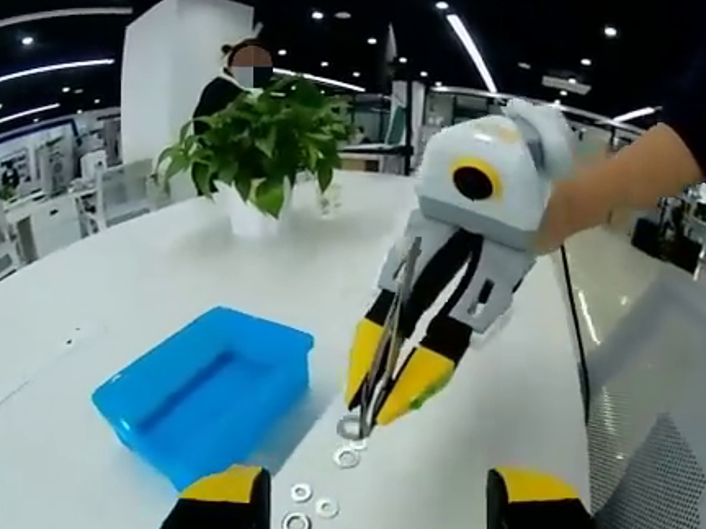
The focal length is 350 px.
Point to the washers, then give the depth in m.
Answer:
(296, 524), 0.171 m

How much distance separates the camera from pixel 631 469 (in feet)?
0.587

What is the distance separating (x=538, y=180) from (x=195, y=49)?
3.595m

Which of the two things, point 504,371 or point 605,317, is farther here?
point 605,317

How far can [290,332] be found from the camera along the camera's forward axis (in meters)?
0.297

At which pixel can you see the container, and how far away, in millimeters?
[196,389], 285 millimeters

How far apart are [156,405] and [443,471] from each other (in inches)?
9.91

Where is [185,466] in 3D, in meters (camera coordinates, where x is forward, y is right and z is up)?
(0.160, -0.102, -0.113)

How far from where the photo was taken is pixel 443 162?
0.174 metres

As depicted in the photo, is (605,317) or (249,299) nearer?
(249,299)

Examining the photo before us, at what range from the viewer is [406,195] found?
1.227 m

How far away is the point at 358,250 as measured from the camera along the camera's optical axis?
0.647 meters

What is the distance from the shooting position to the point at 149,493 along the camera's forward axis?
0.578ft

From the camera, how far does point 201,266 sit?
56.6cm

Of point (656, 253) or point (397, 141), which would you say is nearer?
point (397, 141)

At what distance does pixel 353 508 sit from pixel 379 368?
10.7 centimetres

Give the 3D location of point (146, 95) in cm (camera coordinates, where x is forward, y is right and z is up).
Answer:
(267.1, -203.6, 174.6)

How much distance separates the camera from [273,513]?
17.8cm

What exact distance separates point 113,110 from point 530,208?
6.226m
